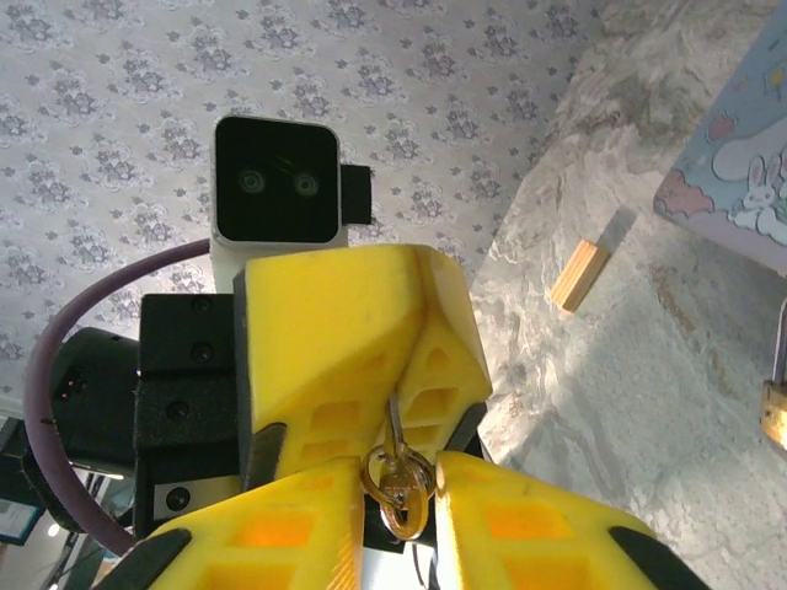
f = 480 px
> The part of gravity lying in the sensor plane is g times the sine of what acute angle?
77 deg
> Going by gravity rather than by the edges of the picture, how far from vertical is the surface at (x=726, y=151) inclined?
87 deg
